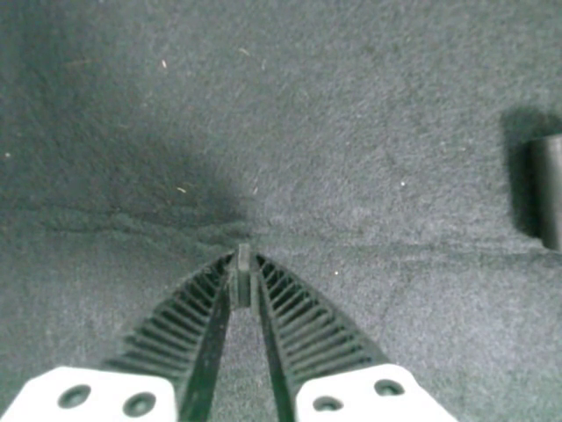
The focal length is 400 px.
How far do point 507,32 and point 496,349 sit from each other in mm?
98

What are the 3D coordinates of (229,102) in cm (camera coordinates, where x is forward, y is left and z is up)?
(12.2, 1.3, 3.2)

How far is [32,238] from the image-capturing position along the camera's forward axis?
5.17 inches

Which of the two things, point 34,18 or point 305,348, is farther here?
point 34,18

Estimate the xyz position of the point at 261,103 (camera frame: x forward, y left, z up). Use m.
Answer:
(0.122, 0.004, 0.031)

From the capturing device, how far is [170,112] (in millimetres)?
124

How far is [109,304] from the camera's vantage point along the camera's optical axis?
0.13 meters

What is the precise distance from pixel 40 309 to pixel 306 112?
4.30 inches

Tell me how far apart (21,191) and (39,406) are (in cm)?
8.4

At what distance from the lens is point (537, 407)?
0.13 meters

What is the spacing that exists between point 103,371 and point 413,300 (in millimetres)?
94

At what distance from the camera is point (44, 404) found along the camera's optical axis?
68 millimetres

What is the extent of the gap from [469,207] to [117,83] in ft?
0.38

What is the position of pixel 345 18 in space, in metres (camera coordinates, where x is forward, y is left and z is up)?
(0.118, -0.021, 0.055)

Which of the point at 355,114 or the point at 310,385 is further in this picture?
the point at 355,114

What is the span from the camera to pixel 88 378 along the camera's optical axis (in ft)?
0.24

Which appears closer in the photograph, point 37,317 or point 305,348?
point 305,348

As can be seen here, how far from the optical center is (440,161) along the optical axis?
12.2 centimetres

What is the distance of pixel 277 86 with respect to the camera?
0.399ft

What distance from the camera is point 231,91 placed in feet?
0.40

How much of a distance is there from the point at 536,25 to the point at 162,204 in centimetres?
12.4
